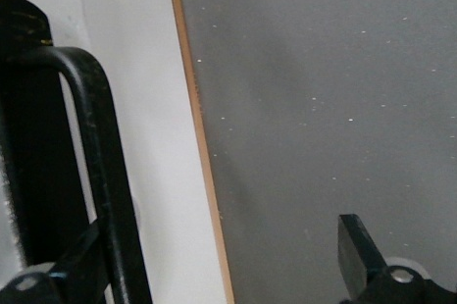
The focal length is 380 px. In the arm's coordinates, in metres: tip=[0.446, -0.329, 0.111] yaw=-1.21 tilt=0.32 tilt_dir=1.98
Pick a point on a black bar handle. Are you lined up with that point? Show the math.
Black bar handle: pixel (93, 163)
Where the gripper would land: (291, 165)
Error right in the image ≈ -0.027 m
Error up in the image ≈ 0.045 m
Image right, in the arm's axes = (cos(yaw), sin(yaw)) = (cos(-1.21), sin(-1.21)) = (0.353, -0.936)
Image up, in the arm's axes = (-sin(yaw), cos(yaw)) = (0.936, 0.353)
Move = error right × image right + error up × image up = -0.027 × (0.353, -0.936) + 0.045 × (0.936, 0.353) = (0.033, 0.041) m
Goal = tip + move = (0.446, -0.329) + (0.033, 0.041) = (0.479, -0.288) m
Length of the move = √(0.033² + 0.041²) = 0.053 m
Lined up (within 0.02 m)? 0.053 ≥ 0.02, so no
